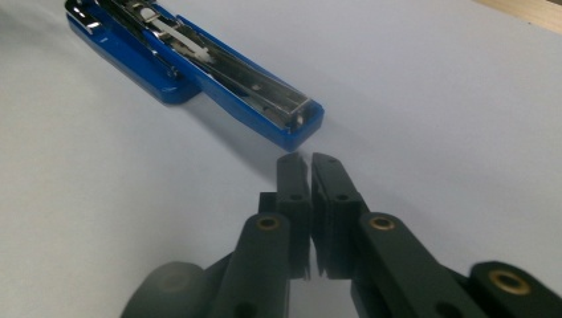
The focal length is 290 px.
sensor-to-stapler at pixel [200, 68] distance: 14.5cm
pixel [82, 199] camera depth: 14.0cm
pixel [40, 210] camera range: 13.6cm
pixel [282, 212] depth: 7.4cm
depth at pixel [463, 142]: 16.3cm
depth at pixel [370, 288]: 6.2cm
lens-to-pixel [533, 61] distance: 20.2cm
